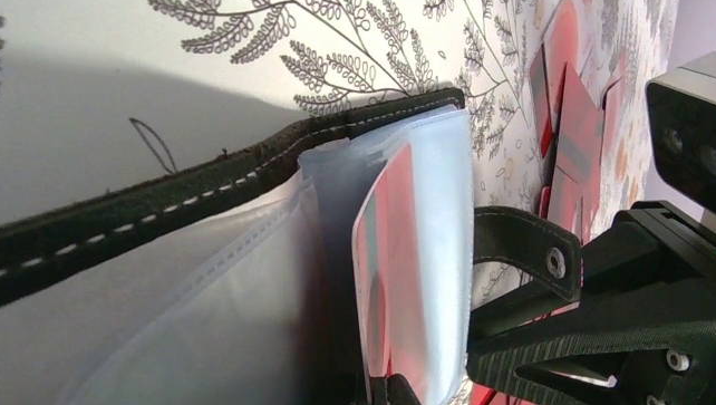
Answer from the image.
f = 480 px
how far away is the surface at (177, 79) from the camera in this shot
Use a full sentence.
The depth of the surface at (177, 79) is 7.4 centimeters.
So how far away from us is the surface at (317, 320) in this picture? Use a full sentence.
The estimated depth of the surface at (317, 320) from the camera is 10.5 centimeters.
Is the surface at (179, 60) nearer to the camera than the surface at (639, 319), or the other way round? Use a full sentence.
For the surface at (639, 319) versus the surface at (179, 60), closer to the camera is the surface at (179, 60).
Using depth, how far is the surface at (407, 71) from the surface at (646, 358)? Use a full sentence.
The vector from the surface at (407, 71) to the surface at (646, 358) has a length of 12.4 centimeters.
Of the surface at (646, 358) and the surface at (407, 71), which one is farther from the camera? Use a full sentence.
Of the surface at (407, 71) and the surface at (646, 358), the one farther from the camera is the surface at (646, 358).
